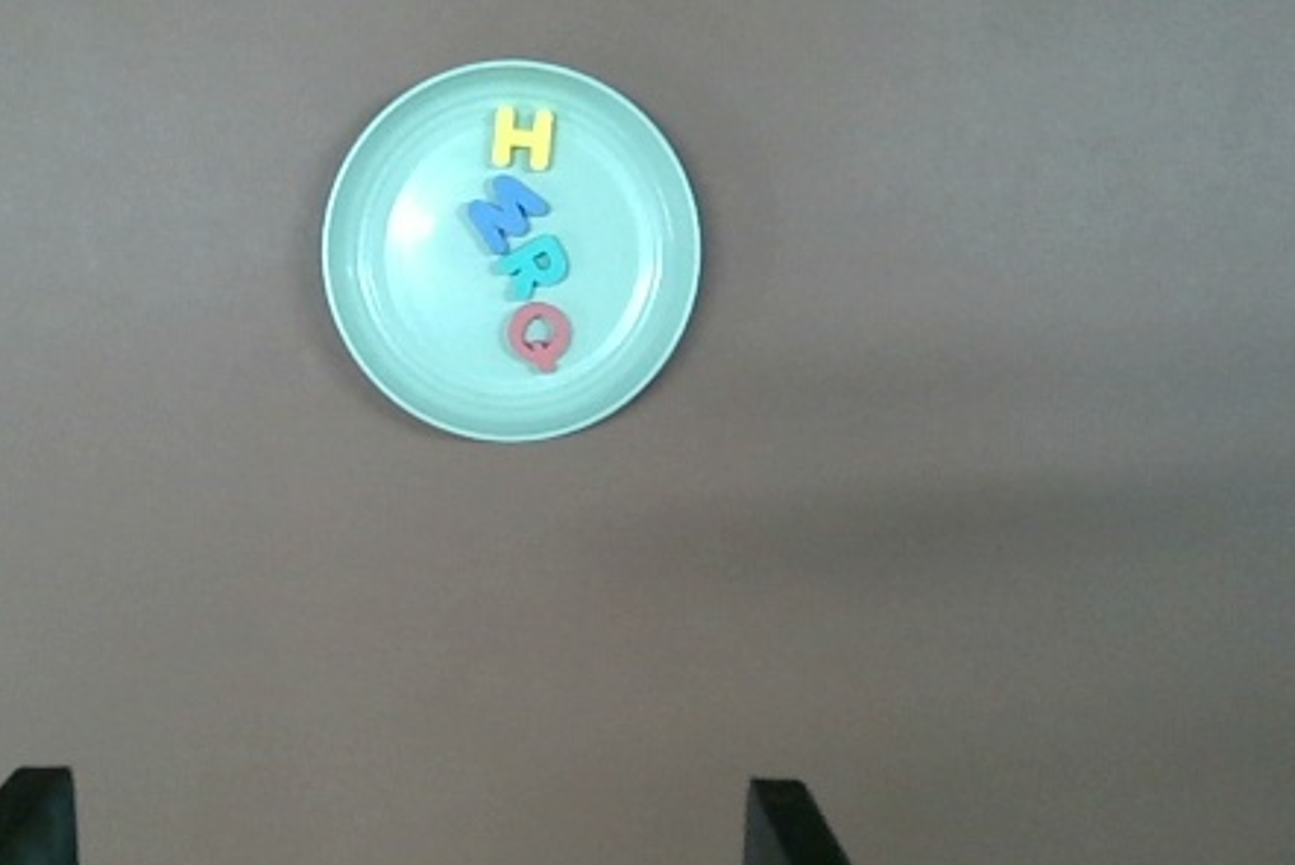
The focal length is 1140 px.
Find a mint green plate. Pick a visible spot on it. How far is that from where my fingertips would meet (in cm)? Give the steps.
Where the fingertips would meet: at (412, 834), depth ≈ 16.4 cm
Mint green plate: at (517, 297), depth ≈ 62.0 cm
Ahead = object depth - fingertip depth = 62.0 - 16.4 = 45.6 cm
Right of the fingertips ≈ 2.8 cm
Down from the fingertips ≈ -12.1 cm
Distance = √(ahead² + right² + down²) = √(45.6² + 2.8² + (-12.1)²) = 47.3 cm
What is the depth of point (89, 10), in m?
0.608
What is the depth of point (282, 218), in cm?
62.1
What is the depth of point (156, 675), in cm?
65.4
